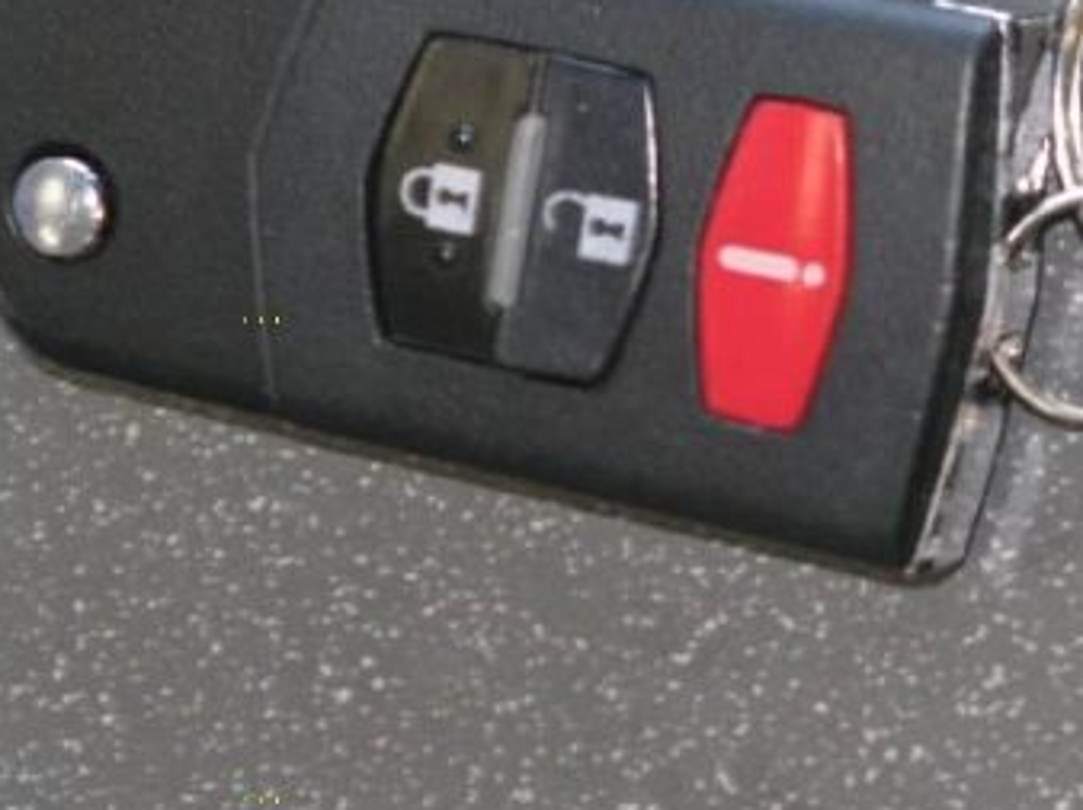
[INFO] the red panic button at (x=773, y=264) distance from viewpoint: 29.5 cm
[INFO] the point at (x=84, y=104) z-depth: 30.6 cm
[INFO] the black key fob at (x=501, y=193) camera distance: 29.9 cm
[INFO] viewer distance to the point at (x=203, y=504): 31.4 cm
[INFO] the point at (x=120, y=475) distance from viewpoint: 31.4 cm
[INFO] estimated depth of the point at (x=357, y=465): 31.3 cm
